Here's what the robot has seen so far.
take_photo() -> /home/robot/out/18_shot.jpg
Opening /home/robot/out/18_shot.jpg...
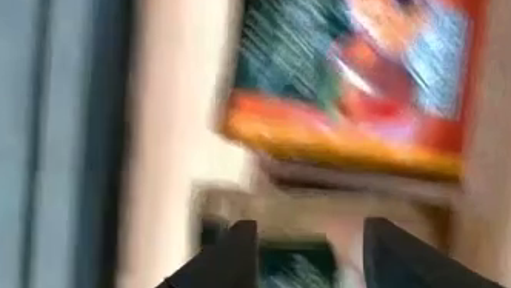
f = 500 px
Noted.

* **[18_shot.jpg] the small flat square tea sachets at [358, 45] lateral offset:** right 16 millimeters
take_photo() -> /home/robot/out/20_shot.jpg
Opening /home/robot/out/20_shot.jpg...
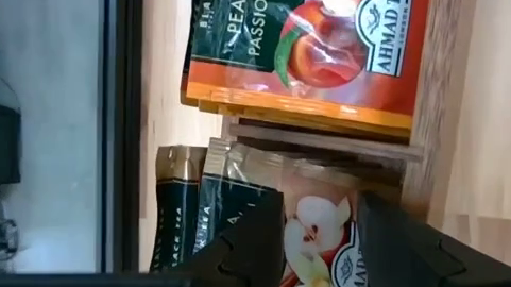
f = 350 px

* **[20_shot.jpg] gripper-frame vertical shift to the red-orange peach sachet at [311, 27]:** up 54 millimeters
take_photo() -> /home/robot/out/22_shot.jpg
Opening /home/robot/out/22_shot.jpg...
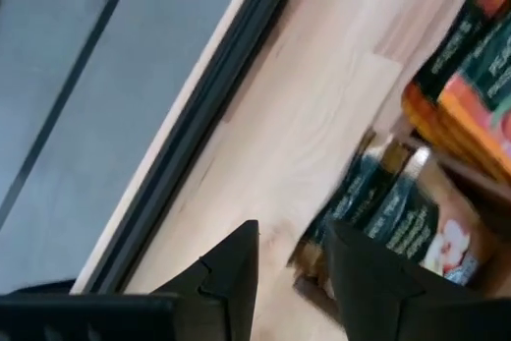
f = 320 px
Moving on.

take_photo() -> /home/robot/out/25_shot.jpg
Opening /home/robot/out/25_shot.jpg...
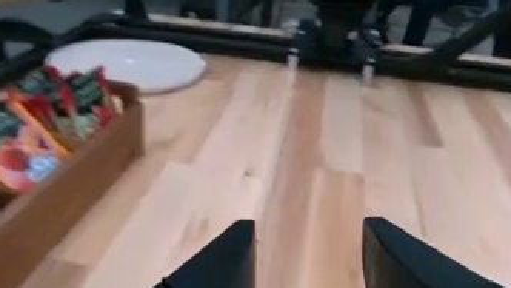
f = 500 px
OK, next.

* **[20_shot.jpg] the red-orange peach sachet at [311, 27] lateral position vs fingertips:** left 4 millimeters
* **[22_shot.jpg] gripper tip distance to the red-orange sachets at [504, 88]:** 97 millimeters
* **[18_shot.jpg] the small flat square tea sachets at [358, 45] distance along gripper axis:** 49 millimeters
